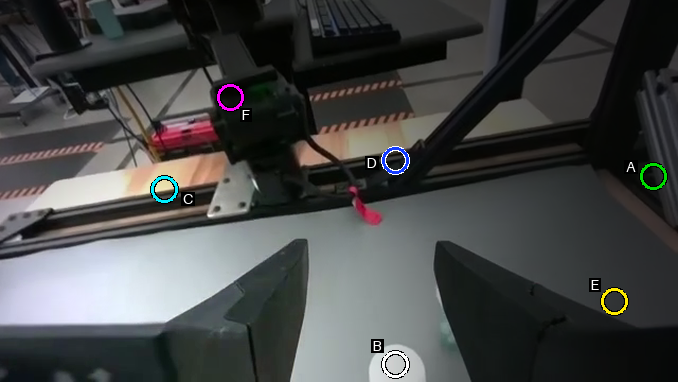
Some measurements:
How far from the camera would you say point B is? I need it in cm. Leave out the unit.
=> 19.0
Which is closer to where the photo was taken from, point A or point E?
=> point E
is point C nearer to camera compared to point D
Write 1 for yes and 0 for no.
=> 0
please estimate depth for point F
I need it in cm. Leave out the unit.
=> 31.7
